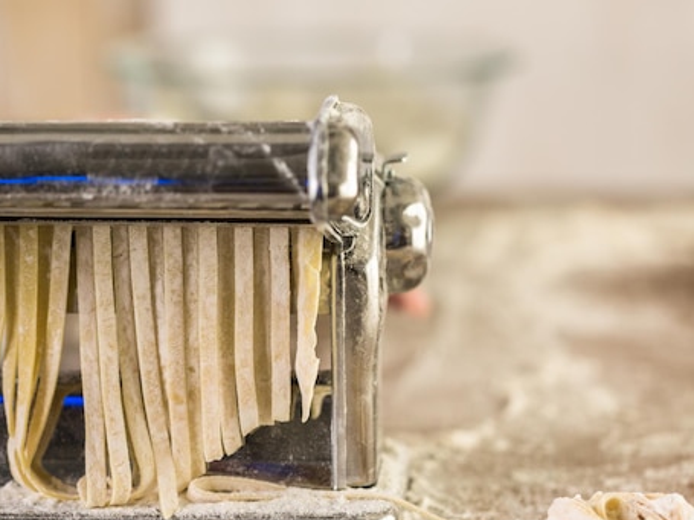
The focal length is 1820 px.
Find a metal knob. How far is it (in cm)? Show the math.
Pixel: (406, 227)
Endpoints: (403, 156), (409, 288)
Size in pixels = sqrt((409 - 403)^2 + (288 - 156)^2) = 132 px
Real size ≈ 5.1 cm
Depth = focal length * real size / size in pixels = 1820 * 5.1 / 132 = 70.3 cm
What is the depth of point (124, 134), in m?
0.622
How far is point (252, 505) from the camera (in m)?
0.664
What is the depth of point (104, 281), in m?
0.664
